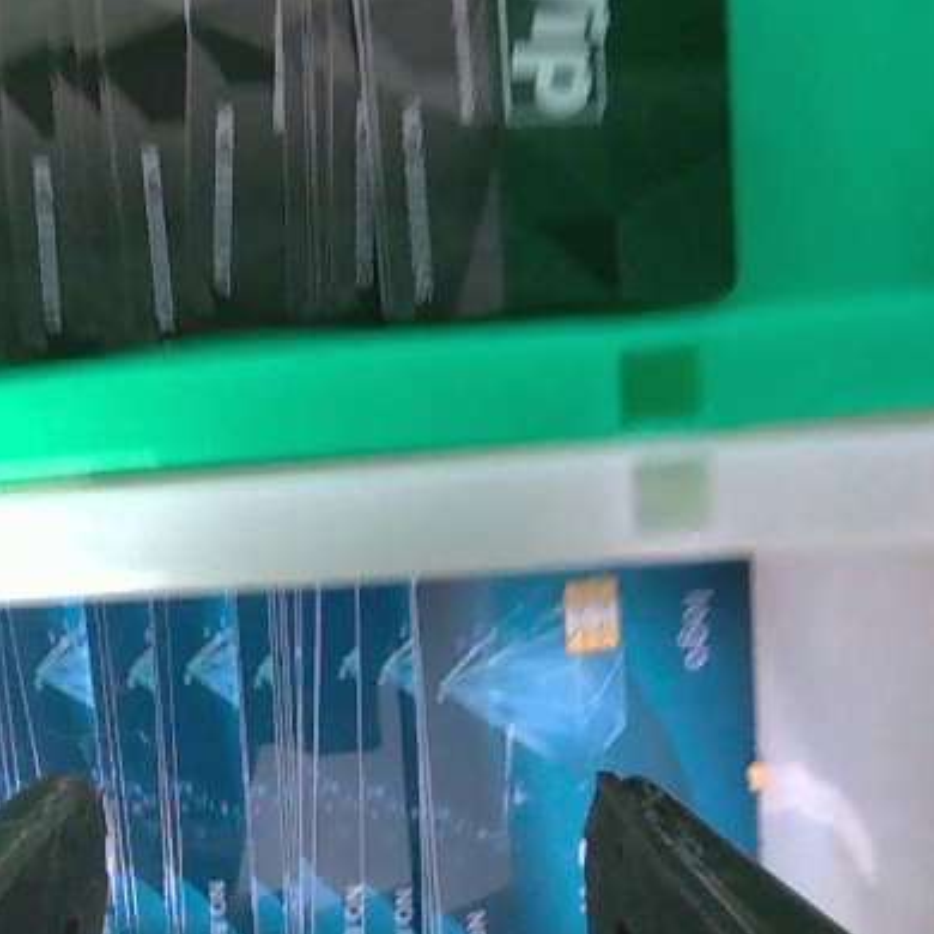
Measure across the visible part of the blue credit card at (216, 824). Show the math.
Actual size ≈ 1.2 cm
Endpoints: (173, 828), (245, 823)
Size in pixels = √((245 - 173)² + (828 - 823)²) = 72 px
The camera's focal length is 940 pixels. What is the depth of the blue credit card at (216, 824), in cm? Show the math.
Depth = focal length × actual size / size in pixels = 940 × 1.2 / 72 = 15.7 cm
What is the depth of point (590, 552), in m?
0.085
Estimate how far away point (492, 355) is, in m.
0.082
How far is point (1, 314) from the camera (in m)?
0.162
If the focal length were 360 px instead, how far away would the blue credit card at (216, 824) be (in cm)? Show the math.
Depth = focal length × actual size / size in pixels = 360 × 1.2 / 72 = 6.0 cm
